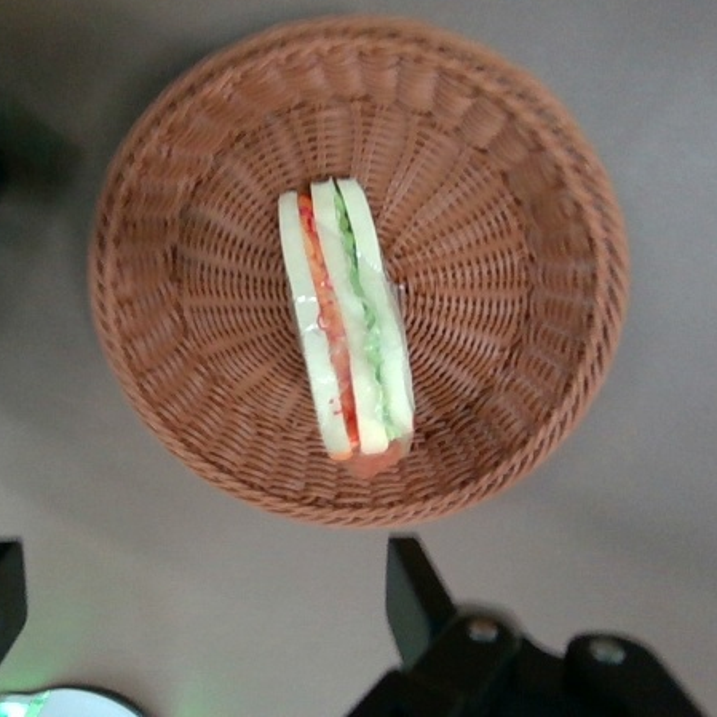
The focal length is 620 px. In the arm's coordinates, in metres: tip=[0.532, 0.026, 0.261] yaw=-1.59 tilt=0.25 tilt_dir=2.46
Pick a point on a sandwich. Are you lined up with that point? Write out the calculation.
Sandwich: pixel (348, 320)
Where the gripper would land: (315, 326)
Offset right in the image ≈ 0.017 m
Offset up in the image ≈ 0.004 m
Image right, in the arm's axes = (cos(yaw), sin(yaw)) = (cos(-1.59), sin(-1.59)) = (-0.019, -1.000)
Image up, in the arm's axes = (-sin(yaw), cos(yaw)) = (1.000, -0.019)
Move = offset right × image right + offset up × image up = 0.017 × (-0.019, -1.000) + 0.004 × (1.000, -0.019) = (0.004, -0.017) m
Goal = tip + move = (0.532, 0.026) + (0.004, -0.017) = (0.536, 0.009) m
Distance to move = √(0.004² + (-0.017)²) = 0.017 m
Lined up (within 0.02 m)? 0.017 < 0.02, so yes
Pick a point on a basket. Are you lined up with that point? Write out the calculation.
Basket: pixel (527, 192)
Where the gripper would land: (315, 326)
Offset right in the image ≈ 0.110 m
Offset up in the image ≈ 0.061 m
Image right, in the arm's axes = (cos(yaw), sin(yaw)) = (cos(-1.59), sin(-1.59)) = (-0.019, -1.000)
Image up, in the arm's axes = (-sin(yaw), cos(yaw)) = (1.000, -0.019)
Move = offset right × image right + offset up × image up = 0.110 × (-0.019, -1.000) + 0.061 × (1.000, -0.019) = (0.059, -0.111) m
Goal = tip + move = (0.532, 0.026) + (0.059, -0.111) = (0.591, -0.085) m
Distance to move = √(0.059² + (-0.111)²) = 0.126 m
Lined up (within 0.02 m)? 0.126 ≥ 0.02, so no
